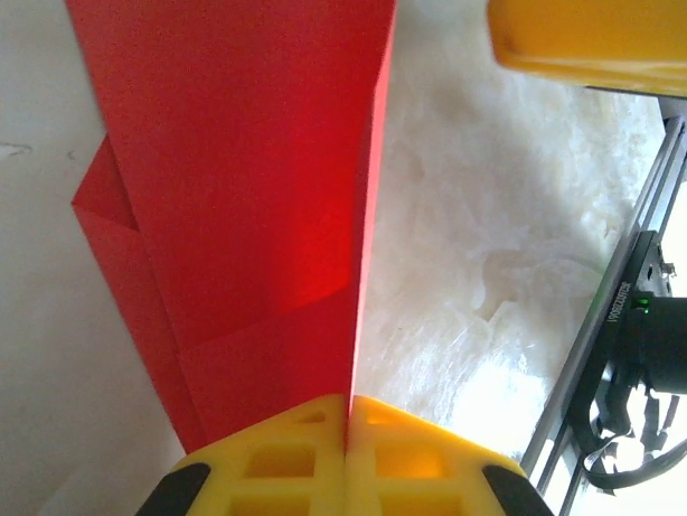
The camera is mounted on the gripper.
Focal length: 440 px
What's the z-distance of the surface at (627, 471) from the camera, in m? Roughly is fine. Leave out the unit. 0.24
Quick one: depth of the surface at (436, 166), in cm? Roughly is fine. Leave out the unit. 17
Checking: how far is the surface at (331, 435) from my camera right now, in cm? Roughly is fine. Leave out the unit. 7
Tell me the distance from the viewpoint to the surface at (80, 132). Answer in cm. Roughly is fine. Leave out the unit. 9
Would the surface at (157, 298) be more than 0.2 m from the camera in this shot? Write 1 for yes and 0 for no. 0
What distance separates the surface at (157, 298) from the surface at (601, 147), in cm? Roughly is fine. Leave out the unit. 31
